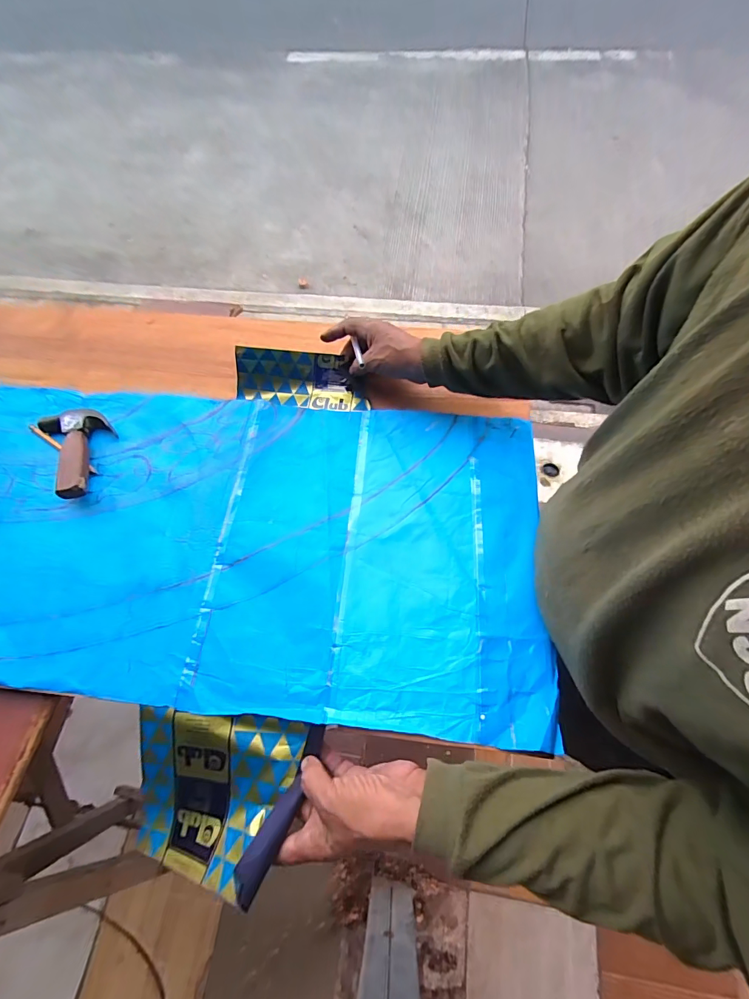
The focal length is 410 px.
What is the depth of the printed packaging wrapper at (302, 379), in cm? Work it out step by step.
Edges: (237, 374), (362, 385)
True span ≈ 18.7 cm
Span in the image = sqrt((362 - 237)^2 + (385 - 374)^2) = 125 px
Depth = focal length * true span / span in the image = 410 * 18.7 / 125 = 61.3 cm
